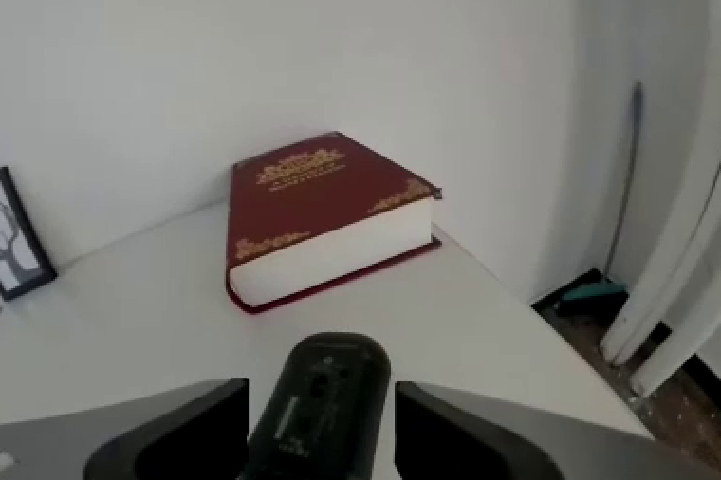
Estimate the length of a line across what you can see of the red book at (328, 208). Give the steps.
Physical span ≈ 17.1 cm
Edges: (227, 245), (418, 176)
Span in the image = √((418 - 227)² + (245 - 176)²) = 203 px
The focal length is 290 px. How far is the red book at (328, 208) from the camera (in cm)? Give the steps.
Depth = focal length × physical span / span in the image = 290 × 17.1 / 203 = 24.4 cm
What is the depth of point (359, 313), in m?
0.205
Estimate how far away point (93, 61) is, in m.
0.299
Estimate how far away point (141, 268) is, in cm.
34.1
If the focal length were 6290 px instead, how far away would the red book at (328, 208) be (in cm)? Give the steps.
Depth = focal length × physical span / span in the image = 6290 × 17.1 / 203 = 529.8 cm
